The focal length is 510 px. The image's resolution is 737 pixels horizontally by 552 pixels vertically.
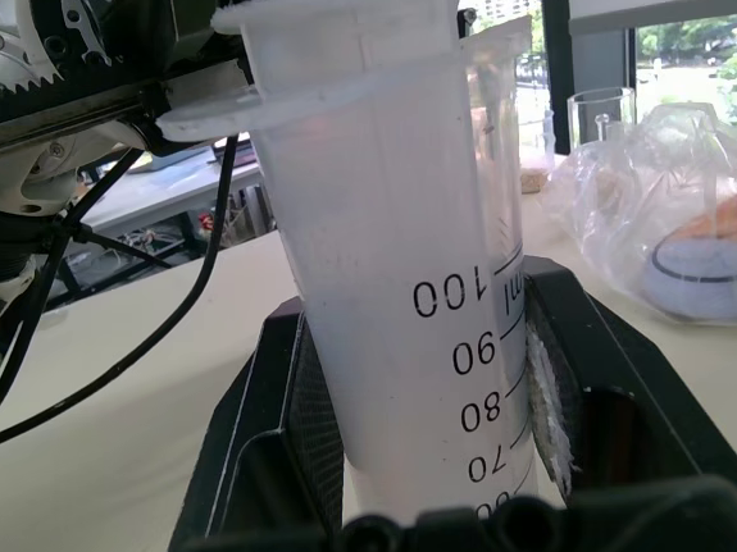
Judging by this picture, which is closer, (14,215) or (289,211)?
(289,211)

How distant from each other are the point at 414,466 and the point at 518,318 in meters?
0.028

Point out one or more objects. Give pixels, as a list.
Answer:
- clear barrel (404, 282)

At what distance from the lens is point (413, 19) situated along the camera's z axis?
0.060 metres

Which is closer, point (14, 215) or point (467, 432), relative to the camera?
point (467, 432)

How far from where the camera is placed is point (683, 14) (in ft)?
2.041

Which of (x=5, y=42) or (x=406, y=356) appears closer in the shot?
(x=406, y=356)

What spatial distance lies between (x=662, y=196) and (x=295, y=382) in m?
0.310

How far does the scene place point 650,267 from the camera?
313 mm

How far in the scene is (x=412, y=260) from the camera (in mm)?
66

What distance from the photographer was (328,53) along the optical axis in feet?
0.202

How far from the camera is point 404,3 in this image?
6.0 centimetres

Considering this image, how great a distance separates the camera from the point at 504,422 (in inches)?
3.10

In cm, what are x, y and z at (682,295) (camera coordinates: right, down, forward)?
(18.5, 1.1, 29.6)

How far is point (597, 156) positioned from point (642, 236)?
63 mm

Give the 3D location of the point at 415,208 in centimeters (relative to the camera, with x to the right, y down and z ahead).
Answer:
(0.6, -0.9, 6.4)

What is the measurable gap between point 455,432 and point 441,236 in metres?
0.031

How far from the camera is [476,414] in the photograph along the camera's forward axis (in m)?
0.076
